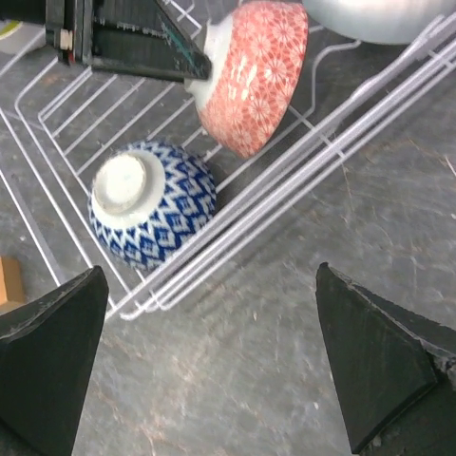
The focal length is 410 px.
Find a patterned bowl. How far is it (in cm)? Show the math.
Pixel: (153, 190)
Edge pixels: (101, 242), (195, 156)
Apparent size = sqrt((195 - 101)^2 + (242 - 156)^2) = 127 px
Real size ≈ 10.4 cm
Depth = focal length * real size / apparent size = 410 * 10.4 / 127 = 33.6 cm
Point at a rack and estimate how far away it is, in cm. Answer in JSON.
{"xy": [66, 135], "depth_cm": 46.1}
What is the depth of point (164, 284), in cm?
35.1
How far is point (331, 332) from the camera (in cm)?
12.8
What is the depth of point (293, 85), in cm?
26.3
